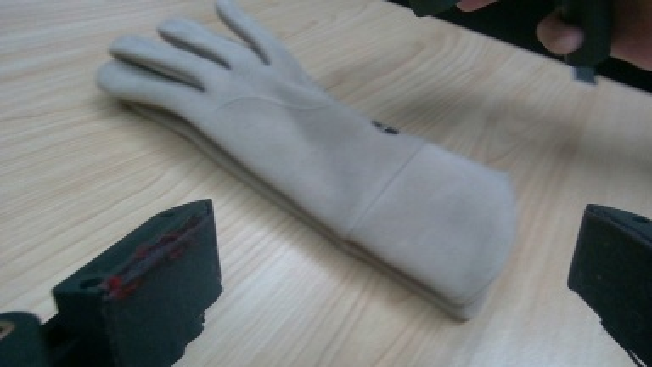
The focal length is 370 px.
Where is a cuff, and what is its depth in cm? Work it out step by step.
Pixel: (442, 230)
Edges: (406, 281), (486, 167)
Size in pixels = √((486 − 406)² + (281 − 167)²) = 139 px
Actual size ≈ 6.4 cm
Distance = focal length × actual size / size in pixels = 370 × 6.4 / 139 = 17.0 cm
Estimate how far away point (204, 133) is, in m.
0.18
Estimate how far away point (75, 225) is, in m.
0.16
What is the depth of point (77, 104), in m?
0.22
